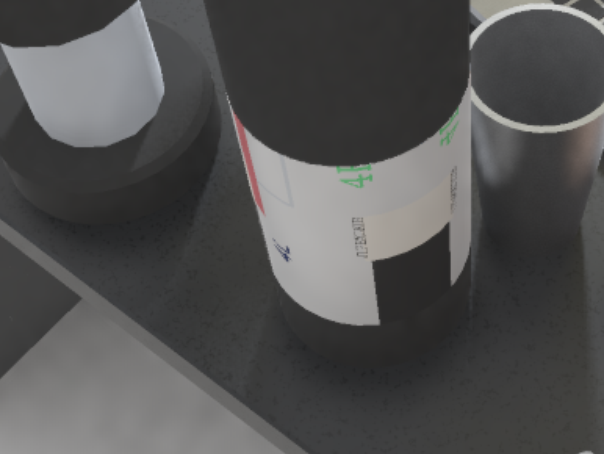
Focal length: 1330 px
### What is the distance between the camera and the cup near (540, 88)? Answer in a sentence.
I'd estimate 57.2 cm.

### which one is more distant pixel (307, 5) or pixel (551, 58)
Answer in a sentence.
The farther one is pixel (551, 58).

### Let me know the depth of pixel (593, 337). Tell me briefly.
57.6 cm from the camera.

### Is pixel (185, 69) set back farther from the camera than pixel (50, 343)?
No

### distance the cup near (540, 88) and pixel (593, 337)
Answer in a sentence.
My estimate is 11.1 cm.

